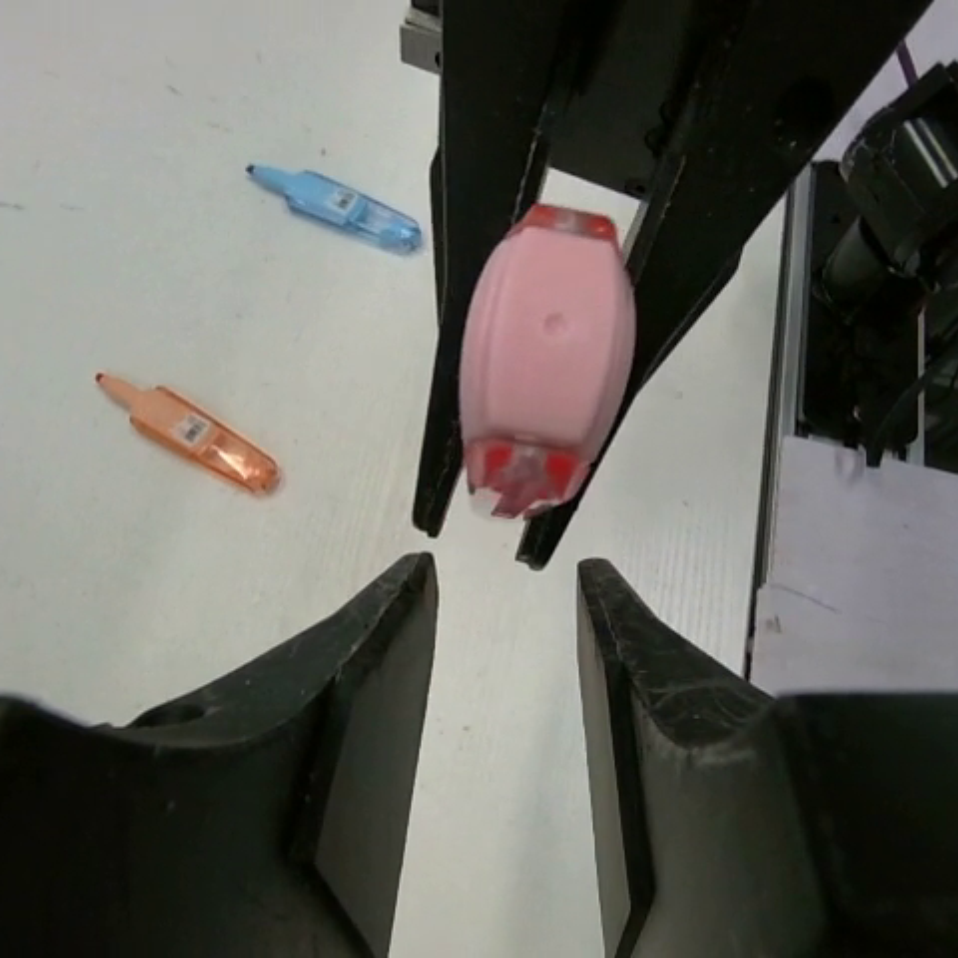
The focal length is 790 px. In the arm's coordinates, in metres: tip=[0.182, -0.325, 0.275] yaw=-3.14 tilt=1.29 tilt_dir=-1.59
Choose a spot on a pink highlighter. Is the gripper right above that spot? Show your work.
Pink highlighter: pixel (549, 340)
Spot straight below the gripper: (503, 574)
Offset right in the picture ≈ 0.000 m
Offset up in the picture ≈ -0.007 m, ignoring height (the point only appears above the landing spot because of the viewpoint)
Picture right, in the arm's axes = (cos(yaw), sin(yaw)) = (cos(-3.14), sin(-3.14)) = (-1.000, -0.002)
Picture up, in the arm's axes = (-sin(yaw), cos(yaw)) = (0.002, -1.000)
Move = offset right × picture right + offset up × picture up = 0.000 × (-1.000, -0.002) + (-0.007) × (0.002, -1.000) = (0.000, 0.007) m
Target = tip + move = (0.182, -0.325) + (0.000, 0.007) = (0.182, -0.318) m
Length of the move = √(0.000² + 0.007²) = 0.007 m
Lined up (within 0.02 m)? 0.007 < 0.02, so yes
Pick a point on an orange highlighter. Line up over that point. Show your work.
Orange highlighter: pixel (176, 424)
Spot straight below the gripper: (503, 574)
Offset right in the picture ≈ -0.167 m
Offset up in the picture ≈ 0.147 m
Picture right, in the arm's axes = (cos(yaw), sin(yaw)) = (cos(-3.14), sin(-3.14)) = (-1.000, -0.002)
Picture up, in the arm's axes = (-sin(yaw), cos(yaw)) = (0.002, -1.000)
Move = offset right × picture right + offset up × picture up = -0.167 × (-1.000, -0.002) + 0.147 × (0.002, -1.000) = (0.167, -0.147) m
Target = tip + move = (0.182, -0.325) + (0.167, -0.147) = (0.349, -0.472) m
Length of the move = √(0.167² + (-0.147)²) = 0.222 m
Lined up before moving (within 0.02 m)? 0.222 ≥ 0.02, so no
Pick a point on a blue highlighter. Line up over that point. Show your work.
Blue highlighter: pixel (318, 198)
Spot straight below the gripper: (503, 574)
Offset right in the picture ≈ -0.109 m
Offset up in the picture ≈ 0.299 m
Picture right, in the arm's axes = (cos(yaw), sin(yaw)) = (cos(-3.14), sin(-3.14)) = (-1.000, -0.002)
Picture up, in the arm's axes = (-sin(yaw), cos(yaw)) = (0.002, -1.000)
Move = offset right × picture right + offset up × picture up = -0.109 × (-1.000, -0.002) + 0.299 × (0.002, -1.000) = (0.110, -0.299) m
Target = tip + move = (0.182, -0.325) + (0.110, -0.299) = (0.292, -0.624) m
Length of the move = √(0.110² + (-0.299)²) = 0.319 m
Lined up before moving (within 0.02 m)? 0.319 ≥ 0.02, so no
